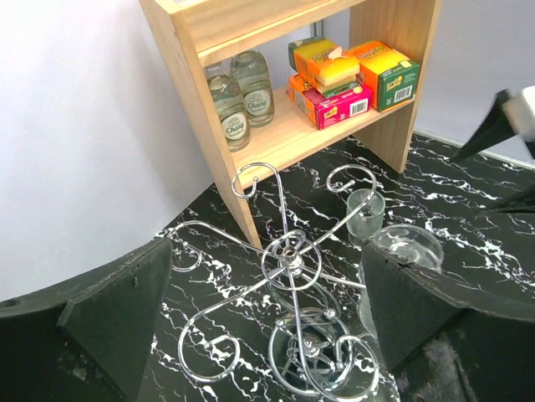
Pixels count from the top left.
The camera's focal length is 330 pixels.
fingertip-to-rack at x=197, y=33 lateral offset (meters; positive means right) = -0.079
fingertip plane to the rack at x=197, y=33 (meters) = 0.296
